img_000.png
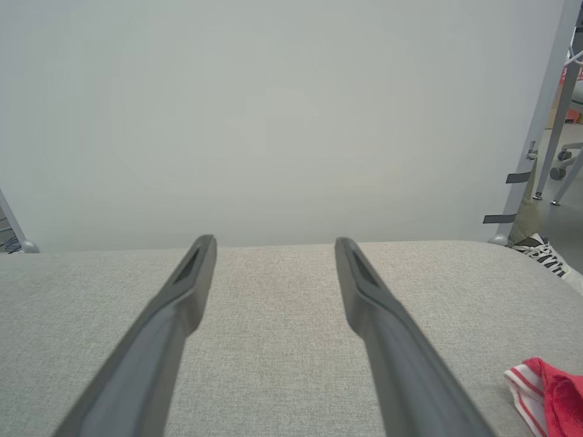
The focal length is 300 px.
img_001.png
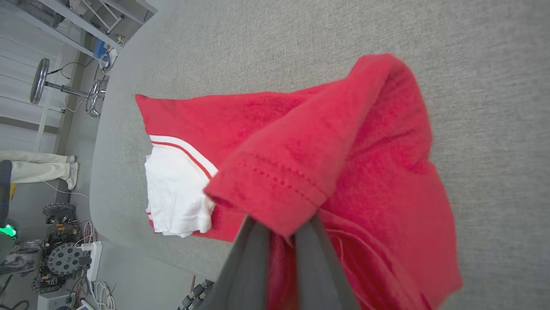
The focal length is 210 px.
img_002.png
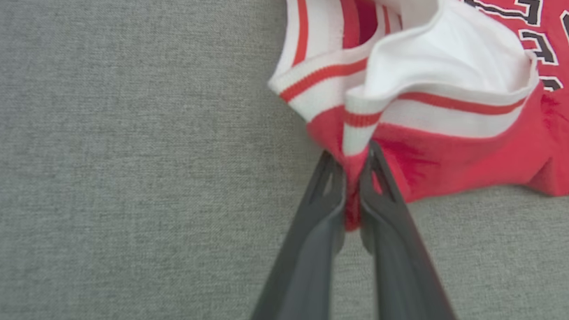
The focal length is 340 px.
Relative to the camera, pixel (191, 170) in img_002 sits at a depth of 6 in.
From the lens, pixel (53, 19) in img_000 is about 19 in away.
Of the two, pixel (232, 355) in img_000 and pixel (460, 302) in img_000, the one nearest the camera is pixel (232, 355) in img_000.
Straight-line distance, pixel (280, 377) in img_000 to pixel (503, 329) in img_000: 9 in.
